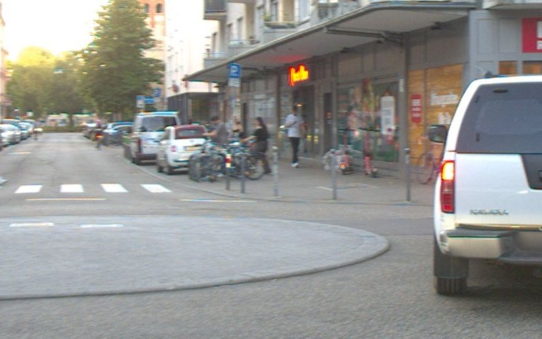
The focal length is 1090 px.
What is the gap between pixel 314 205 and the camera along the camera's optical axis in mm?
19379

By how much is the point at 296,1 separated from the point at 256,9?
25.2 ft

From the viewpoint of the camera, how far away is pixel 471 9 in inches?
874

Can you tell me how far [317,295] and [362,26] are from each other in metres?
17.5

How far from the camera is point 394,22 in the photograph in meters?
24.4

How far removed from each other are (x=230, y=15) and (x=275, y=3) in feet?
33.4

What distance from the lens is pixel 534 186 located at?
26.2 ft

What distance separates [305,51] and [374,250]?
76.8ft

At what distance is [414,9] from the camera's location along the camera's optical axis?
2207 cm

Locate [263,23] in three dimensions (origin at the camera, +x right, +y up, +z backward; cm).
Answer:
(-31, 557, -4369)

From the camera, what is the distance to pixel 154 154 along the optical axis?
1697 inches

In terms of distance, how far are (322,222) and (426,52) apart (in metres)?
10.8

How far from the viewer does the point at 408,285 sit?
967cm

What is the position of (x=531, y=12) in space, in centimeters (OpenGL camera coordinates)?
(529, 303, -2194)

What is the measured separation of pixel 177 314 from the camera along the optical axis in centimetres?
826

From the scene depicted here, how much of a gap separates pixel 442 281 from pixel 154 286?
2.42m

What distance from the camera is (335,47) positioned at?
32356 mm

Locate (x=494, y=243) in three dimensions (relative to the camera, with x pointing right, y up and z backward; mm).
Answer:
(1638, -517, -7973)
